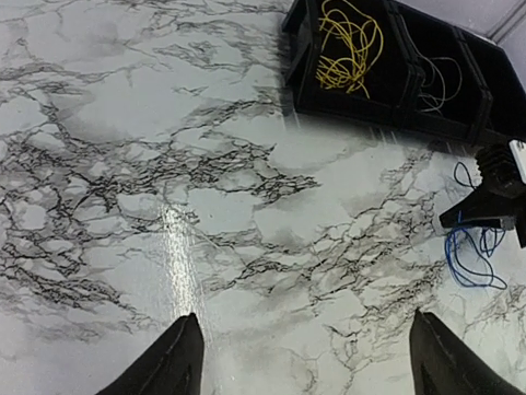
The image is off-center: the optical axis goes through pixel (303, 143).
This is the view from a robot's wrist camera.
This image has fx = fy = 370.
[request] Quick one: the marble relative to the gripper fingertips, in cm, axes x right, y down, z forward?
[reply] (-13.5, -2.1, 18.9)
